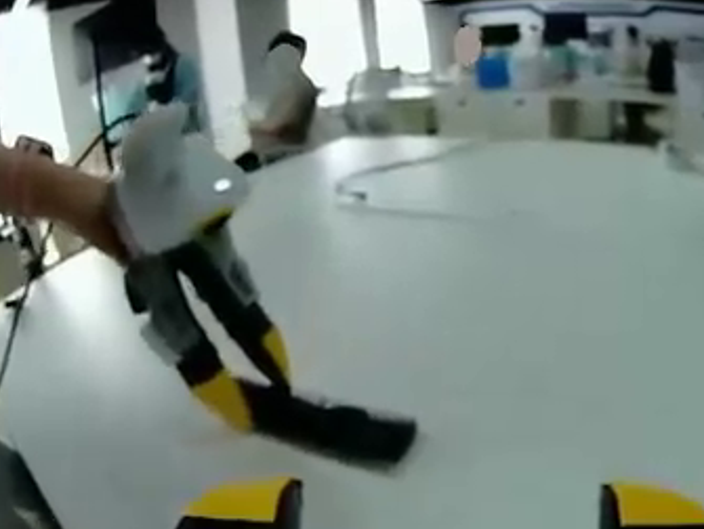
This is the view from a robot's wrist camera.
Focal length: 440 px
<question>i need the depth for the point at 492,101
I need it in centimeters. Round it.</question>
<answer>About 249 cm.</answer>
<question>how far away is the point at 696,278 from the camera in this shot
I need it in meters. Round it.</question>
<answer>About 0.35 m.</answer>
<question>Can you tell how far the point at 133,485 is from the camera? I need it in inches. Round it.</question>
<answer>About 10 in.</answer>
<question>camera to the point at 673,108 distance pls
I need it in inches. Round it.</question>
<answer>About 75 in.</answer>
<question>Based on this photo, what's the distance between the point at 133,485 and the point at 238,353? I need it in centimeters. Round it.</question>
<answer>About 16 cm.</answer>
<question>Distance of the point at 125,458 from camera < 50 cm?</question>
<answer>Yes.</answer>
